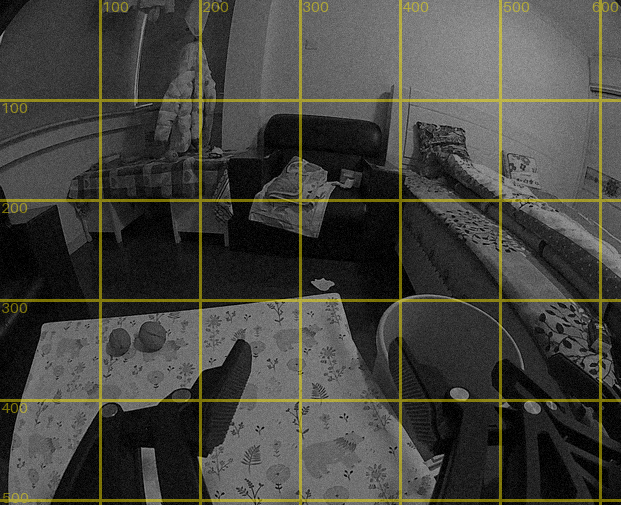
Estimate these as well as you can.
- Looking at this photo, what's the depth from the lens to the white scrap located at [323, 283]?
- 1317 mm.
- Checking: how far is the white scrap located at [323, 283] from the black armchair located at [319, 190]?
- 481 mm.
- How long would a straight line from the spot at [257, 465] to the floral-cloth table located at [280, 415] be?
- 65 mm.
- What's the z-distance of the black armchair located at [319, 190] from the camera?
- 1371 mm.
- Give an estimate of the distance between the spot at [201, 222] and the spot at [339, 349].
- 1425 mm.
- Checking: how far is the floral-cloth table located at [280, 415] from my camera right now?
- 246 mm.
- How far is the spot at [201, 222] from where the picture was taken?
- 1531 mm.
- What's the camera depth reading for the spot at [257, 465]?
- 191 mm.
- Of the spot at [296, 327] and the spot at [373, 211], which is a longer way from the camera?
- The spot at [373, 211].
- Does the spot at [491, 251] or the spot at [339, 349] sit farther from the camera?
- The spot at [491, 251].
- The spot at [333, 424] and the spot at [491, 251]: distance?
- 675 mm.
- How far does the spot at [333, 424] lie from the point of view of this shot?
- 238 mm.
